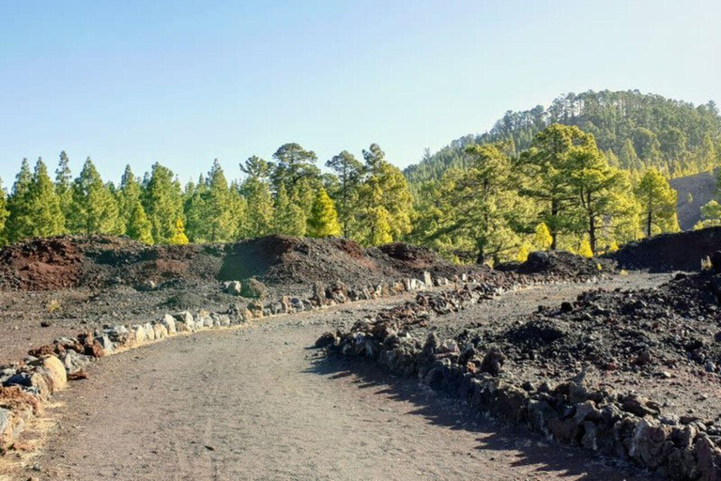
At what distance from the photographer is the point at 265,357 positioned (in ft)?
47.1

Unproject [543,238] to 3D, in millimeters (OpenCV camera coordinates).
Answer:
(14408, -185, 45719)

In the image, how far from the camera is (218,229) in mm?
68438

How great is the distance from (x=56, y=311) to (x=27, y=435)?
1552 centimetres

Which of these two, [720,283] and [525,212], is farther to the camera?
[525,212]

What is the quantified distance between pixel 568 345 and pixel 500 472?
5.05 meters

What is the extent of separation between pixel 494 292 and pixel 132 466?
19.9 m

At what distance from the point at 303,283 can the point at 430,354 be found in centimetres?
1622

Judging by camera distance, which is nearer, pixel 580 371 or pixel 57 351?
pixel 580 371

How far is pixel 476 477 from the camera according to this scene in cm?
663

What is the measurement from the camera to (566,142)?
50312 millimetres

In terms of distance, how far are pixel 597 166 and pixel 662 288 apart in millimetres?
32134

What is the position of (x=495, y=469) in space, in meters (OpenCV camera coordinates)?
(1.60, 2.71, 6.86)

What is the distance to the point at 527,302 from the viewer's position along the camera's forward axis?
68.4ft

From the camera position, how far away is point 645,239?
45.2 meters

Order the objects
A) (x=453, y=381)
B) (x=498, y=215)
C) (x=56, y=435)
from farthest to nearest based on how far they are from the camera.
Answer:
(x=498, y=215) → (x=453, y=381) → (x=56, y=435)

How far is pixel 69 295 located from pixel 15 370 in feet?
51.6

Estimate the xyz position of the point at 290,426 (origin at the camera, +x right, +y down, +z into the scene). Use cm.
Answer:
(-107, 284, 887)

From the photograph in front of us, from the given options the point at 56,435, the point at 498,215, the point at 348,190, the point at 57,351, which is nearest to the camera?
the point at 56,435

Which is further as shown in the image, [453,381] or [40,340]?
[40,340]

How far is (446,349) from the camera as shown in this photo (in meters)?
11.6

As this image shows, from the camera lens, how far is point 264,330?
18.7m

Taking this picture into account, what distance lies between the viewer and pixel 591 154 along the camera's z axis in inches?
1783
